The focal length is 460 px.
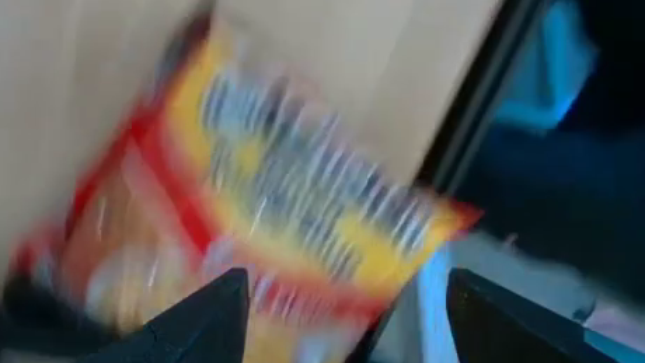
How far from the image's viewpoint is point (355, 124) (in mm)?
283

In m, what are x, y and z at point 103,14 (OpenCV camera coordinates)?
(-0.103, -0.078, 0.212)

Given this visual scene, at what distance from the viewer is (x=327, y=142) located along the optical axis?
0.201 m

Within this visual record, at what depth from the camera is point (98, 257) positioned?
0.663 ft

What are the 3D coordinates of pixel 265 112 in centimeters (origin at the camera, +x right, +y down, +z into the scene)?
(-2.4, -2.9, 19.4)

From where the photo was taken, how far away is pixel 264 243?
199 mm

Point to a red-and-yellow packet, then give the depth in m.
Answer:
(258, 216), 0.197 m

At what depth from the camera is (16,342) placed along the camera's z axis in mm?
216

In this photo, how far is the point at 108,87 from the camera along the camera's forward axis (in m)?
0.222

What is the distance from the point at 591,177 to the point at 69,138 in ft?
1.741

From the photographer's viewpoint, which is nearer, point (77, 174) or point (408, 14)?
point (77, 174)

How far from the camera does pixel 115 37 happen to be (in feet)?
0.712

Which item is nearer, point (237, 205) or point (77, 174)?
point (237, 205)

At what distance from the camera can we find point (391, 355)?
9.97 inches

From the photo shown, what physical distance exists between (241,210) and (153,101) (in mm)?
59

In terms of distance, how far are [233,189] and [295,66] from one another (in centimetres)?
9.6

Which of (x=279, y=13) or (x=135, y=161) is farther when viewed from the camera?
(x=279, y=13)

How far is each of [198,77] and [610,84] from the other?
0.480 meters
